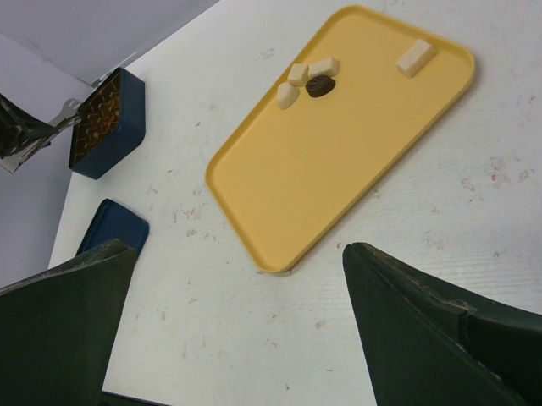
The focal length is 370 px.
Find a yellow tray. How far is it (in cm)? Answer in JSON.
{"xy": [305, 156], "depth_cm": 44.1}
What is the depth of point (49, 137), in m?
0.685
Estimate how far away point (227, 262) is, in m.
0.470
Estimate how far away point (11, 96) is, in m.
0.869
